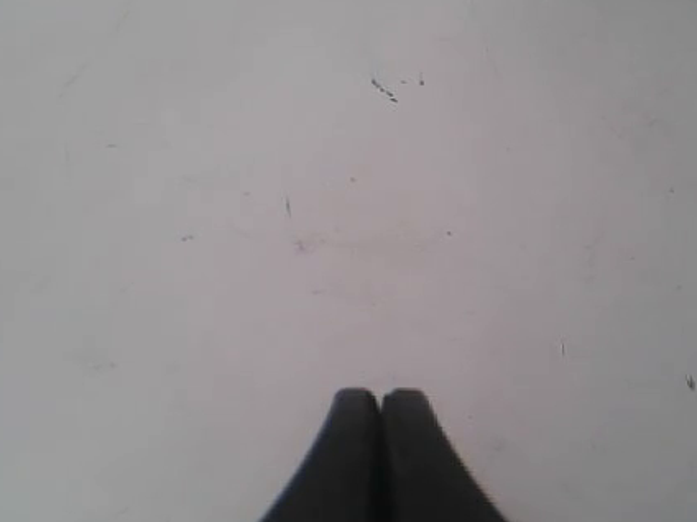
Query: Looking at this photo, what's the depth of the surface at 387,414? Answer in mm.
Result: 107 mm
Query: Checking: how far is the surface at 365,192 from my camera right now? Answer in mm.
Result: 278 mm
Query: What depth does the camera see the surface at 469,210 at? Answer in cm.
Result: 28.0 cm
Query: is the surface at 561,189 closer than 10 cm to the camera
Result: No
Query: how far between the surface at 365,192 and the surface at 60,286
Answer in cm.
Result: 10.2 cm
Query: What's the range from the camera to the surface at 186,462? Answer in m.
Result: 0.216 m
